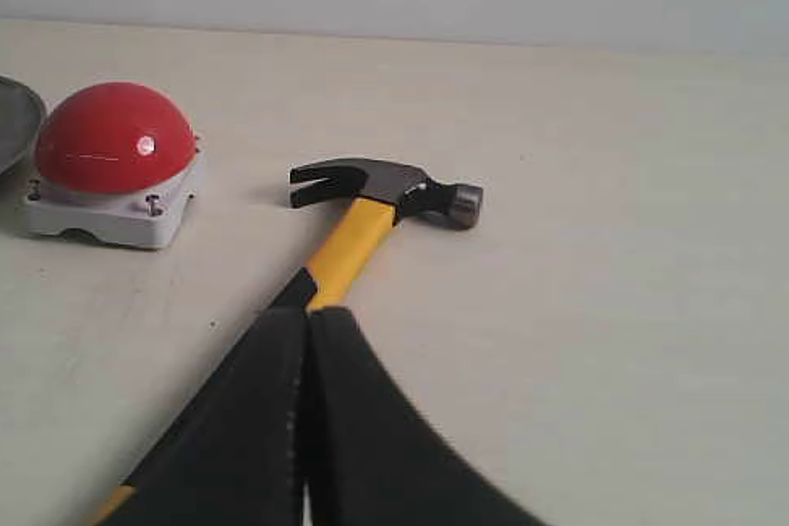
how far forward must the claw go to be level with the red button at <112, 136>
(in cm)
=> 31cm or so.
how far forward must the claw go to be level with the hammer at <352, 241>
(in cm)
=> 26cm or so.
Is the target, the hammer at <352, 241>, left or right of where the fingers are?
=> Easy: right.
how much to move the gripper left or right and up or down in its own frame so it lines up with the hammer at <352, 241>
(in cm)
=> It's 3cm to the right and 11cm down.
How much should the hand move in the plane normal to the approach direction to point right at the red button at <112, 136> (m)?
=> Go 0.10m to the left and 0.07m down.
